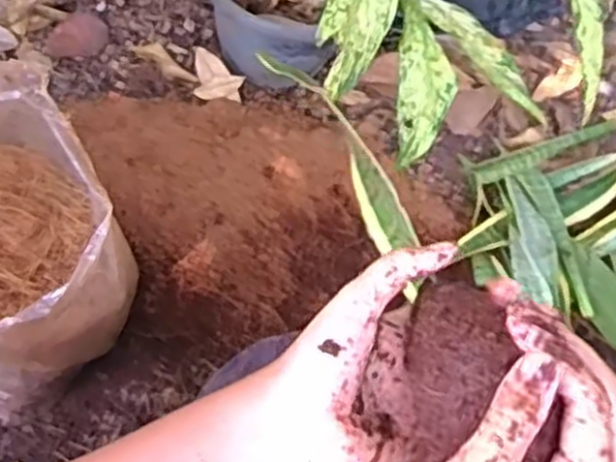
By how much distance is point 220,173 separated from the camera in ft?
3.114

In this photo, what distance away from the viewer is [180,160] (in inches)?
37.96

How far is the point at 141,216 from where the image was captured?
93.6 centimetres

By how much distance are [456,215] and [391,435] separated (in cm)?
74.9

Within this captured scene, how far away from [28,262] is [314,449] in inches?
17.59

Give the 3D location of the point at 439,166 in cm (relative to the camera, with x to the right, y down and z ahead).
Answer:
(17.9, -9.6, 114.8)

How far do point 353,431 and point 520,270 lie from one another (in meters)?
0.729

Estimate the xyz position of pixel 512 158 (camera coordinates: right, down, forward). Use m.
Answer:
(0.283, -0.109, 1.173)

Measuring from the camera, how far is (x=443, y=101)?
881mm

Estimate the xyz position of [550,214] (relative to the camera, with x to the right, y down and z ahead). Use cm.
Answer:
(31.5, -2.7, 111.8)

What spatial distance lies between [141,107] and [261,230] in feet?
0.840

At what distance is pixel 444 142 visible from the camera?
1.177 meters

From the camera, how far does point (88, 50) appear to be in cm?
111.8

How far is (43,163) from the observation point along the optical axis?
2.416 ft

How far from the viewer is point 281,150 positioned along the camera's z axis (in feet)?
3.403

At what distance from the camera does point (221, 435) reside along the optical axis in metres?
0.357
